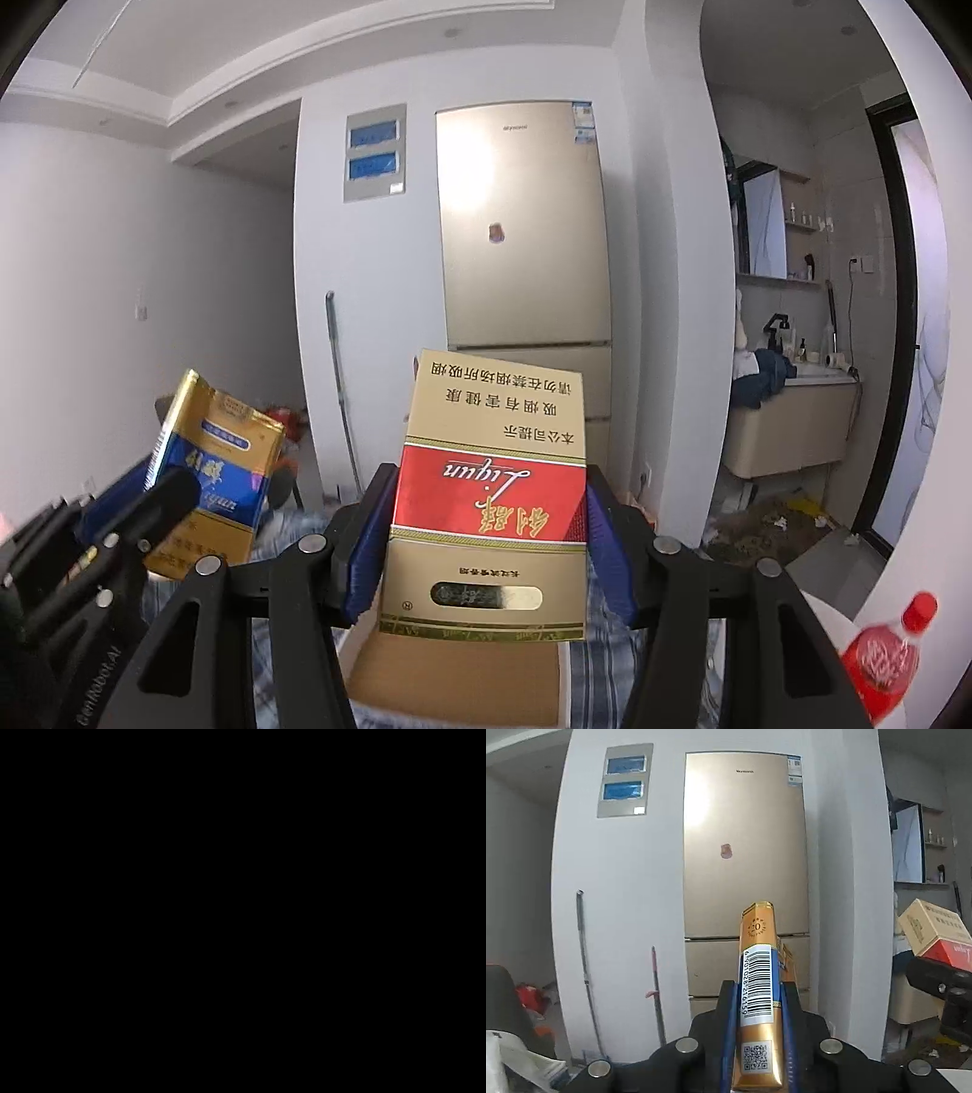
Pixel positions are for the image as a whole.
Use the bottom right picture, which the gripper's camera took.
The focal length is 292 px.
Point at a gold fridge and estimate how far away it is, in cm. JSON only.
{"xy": [745, 861], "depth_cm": 117.7}
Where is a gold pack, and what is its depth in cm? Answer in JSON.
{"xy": [758, 1002], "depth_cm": 10.2}
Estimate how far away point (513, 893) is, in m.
2.32
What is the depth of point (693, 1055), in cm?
7.3
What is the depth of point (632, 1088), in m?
0.06
